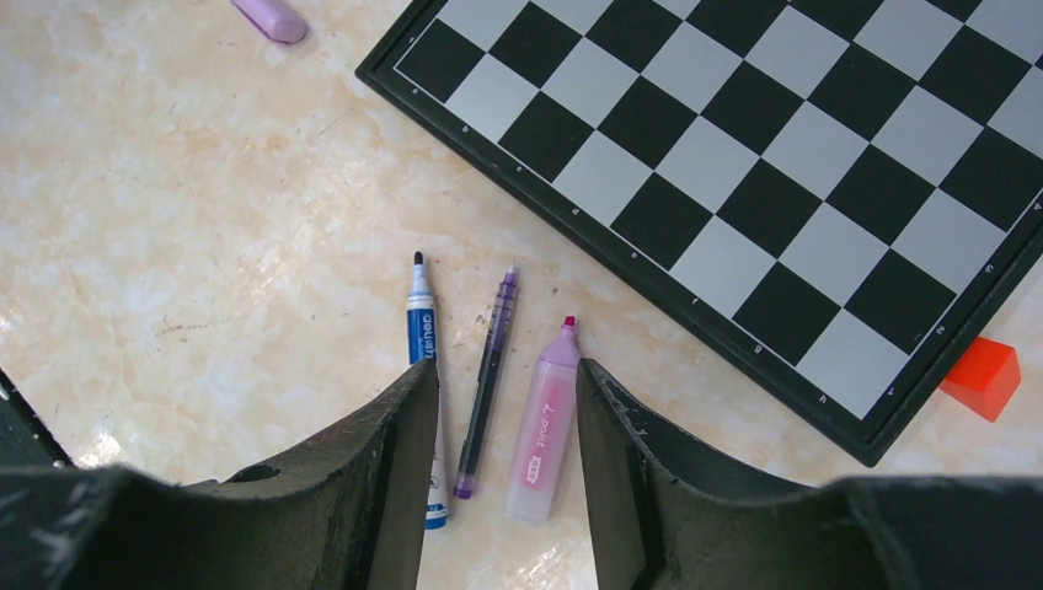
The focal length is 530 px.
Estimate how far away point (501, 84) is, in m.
0.272
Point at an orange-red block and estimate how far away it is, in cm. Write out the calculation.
Pixel: (983, 380)
Edge pixels: (966, 404), (1006, 345)
Apparent size = √((1006 − 966)² + (404 − 345)²) = 71 px
Physical size ≈ 3.1 cm
Depth = focal length × physical size / apparent size = 530 × 3.1 / 71 = 23.1 cm
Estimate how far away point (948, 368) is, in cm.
23.2
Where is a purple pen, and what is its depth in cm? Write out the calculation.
Pixel: (508, 288)
Edge pixels: (462, 498), (512, 264)
Apparent size = √((512 − 462)² + (498 − 264)²) = 239 px
Physical size ≈ 12.0 cm
Depth = focal length × physical size / apparent size = 530 × 12.0 / 239 = 26.6 cm
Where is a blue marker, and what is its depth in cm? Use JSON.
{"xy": [422, 300], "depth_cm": 27.3}
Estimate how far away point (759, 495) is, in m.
0.061
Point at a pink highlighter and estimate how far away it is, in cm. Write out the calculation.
Pixel: (552, 387)
Edge pixels: (523, 521), (571, 316)
Apparent size = √((571 − 523)² + (521 − 316)²) = 211 px
Physical size ≈ 10.2 cm
Depth = focal length × physical size / apparent size = 530 × 10.2 / 211 = 25.6 cm
